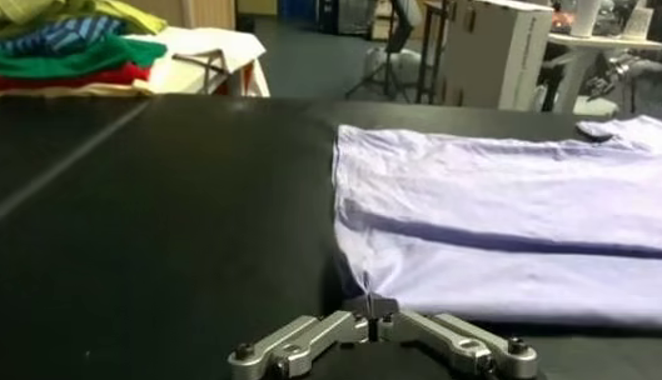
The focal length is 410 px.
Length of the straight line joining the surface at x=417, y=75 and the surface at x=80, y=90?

3358 millimeters

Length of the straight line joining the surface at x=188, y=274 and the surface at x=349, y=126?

281 millimeters

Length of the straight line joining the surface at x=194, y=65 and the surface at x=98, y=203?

490 millimeters

